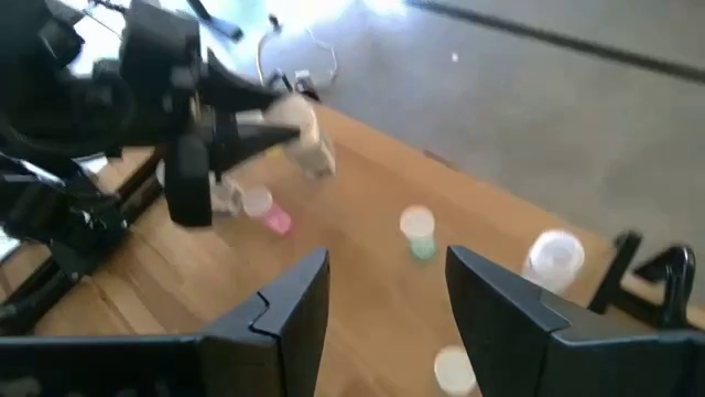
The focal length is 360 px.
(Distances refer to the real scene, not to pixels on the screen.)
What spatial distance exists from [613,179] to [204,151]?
1.426 meters

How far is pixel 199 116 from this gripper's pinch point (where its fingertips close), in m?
0.231

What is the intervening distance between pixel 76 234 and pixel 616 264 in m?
0.714

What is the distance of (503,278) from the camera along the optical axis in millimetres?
82

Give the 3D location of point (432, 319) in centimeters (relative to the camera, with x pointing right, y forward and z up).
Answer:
(6.2, 30.2, -10.1)

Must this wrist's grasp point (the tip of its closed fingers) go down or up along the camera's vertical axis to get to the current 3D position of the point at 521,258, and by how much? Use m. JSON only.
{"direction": "down", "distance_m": 0.032}

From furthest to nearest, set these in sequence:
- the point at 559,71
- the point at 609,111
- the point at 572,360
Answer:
the point at 559,71 → the point at 609,111 → the point at 572,360

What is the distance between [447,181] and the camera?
35.7 centimetres

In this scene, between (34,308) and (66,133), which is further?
(34,308)

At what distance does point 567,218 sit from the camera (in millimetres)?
1237

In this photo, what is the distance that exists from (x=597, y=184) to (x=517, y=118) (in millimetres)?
397

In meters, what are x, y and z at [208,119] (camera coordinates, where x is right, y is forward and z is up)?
(-0.117, 0.280, 0.063)

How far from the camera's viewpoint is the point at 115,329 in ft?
1.765

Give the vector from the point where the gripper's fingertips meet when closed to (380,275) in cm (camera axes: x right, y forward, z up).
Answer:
(1.0, 22.1, -5.1)

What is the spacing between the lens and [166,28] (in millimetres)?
267

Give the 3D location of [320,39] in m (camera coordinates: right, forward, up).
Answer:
(-0.216, 2.004, 0.903)

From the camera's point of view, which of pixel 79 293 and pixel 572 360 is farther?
pixel 79 293

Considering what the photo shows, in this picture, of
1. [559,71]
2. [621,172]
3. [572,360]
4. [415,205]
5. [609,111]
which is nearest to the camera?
[572,360]

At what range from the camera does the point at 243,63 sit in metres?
2.091

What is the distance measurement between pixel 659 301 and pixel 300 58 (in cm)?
192.8

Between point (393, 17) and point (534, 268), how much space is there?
198.3 cm

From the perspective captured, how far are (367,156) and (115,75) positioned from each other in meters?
0.236

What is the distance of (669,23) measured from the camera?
4.944ft

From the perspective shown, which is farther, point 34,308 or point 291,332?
point 34,308

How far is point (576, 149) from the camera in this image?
52.89 inches

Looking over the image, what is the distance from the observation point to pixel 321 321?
0.289 feet

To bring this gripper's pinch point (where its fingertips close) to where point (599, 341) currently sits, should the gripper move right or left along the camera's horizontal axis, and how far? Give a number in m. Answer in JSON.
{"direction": "right", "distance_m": 0.024}
